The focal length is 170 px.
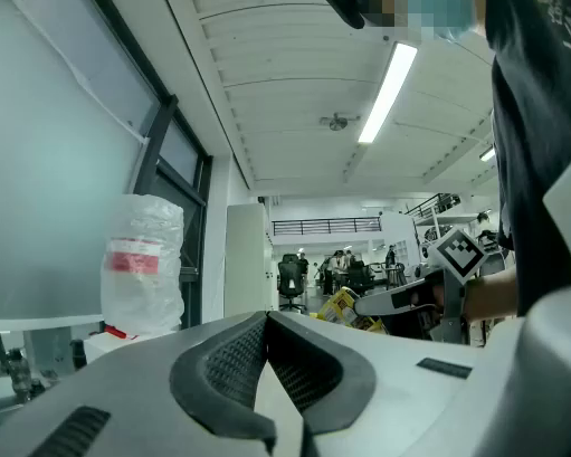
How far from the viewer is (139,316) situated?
352 millimetres

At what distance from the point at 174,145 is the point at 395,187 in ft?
13.787

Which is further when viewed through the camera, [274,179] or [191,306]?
[274,179]

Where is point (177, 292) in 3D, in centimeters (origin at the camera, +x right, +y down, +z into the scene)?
(-37.2, 22.3, 49.1)

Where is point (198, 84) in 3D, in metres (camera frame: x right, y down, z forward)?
(-0.739, -1.309, 1.119)

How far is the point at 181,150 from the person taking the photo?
5.242 feet

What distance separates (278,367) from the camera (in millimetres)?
87

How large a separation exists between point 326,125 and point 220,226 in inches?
77.01

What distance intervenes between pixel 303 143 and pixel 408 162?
2.209 metres

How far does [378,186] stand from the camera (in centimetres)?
353.9

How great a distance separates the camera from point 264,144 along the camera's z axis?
2.451 metres

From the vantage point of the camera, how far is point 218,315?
1.559m

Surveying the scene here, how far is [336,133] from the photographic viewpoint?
7.510 feet

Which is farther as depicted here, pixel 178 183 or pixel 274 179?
pixel 274 179

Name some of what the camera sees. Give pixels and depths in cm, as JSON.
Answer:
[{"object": "yellow packet", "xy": [345, 307], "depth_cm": 22.9}]

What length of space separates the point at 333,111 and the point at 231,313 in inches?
105.08

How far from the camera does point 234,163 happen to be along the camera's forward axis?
7.584 ft

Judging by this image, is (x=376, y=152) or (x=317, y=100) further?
(x=376, y=152)
